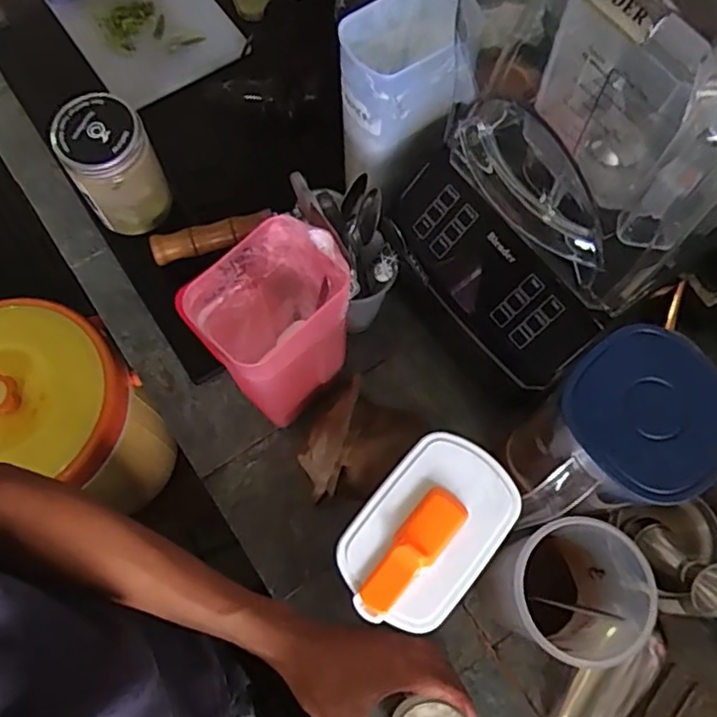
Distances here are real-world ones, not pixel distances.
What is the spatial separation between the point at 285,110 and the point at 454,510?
578mm

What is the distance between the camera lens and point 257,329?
1.918ft

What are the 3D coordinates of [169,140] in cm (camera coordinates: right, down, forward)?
(-25.2, -29.0, 82.5)

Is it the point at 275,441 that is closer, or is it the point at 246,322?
the point at 246,322

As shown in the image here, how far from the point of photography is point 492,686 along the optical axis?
0.588 m

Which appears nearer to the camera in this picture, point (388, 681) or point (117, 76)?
point (388, 681)

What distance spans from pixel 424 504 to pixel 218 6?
28.64 inches

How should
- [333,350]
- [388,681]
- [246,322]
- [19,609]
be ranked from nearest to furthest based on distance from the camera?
[19,609], [388,681], [246,322], [333,350]

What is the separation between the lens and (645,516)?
0.527 m

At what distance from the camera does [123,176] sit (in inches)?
24.86

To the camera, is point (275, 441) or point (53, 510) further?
point (275, 441)

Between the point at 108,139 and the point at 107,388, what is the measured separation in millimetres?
345

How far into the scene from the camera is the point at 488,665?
594 millimetres

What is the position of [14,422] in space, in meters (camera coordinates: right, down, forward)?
(-0.450, 0.084, 0.809)

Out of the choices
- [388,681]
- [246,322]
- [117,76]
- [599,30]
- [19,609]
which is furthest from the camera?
[117,76]

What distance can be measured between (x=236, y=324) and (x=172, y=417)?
18.0 centimetres

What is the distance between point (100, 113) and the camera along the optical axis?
24.64 inches

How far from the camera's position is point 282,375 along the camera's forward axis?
1.937 ft

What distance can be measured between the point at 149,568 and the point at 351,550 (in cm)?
19.6

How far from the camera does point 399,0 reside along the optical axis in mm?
555

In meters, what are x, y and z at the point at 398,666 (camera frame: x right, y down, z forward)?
(0.033, 0.252, 0.508)

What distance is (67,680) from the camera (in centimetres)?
37.6

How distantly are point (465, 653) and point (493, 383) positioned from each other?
0.884ft
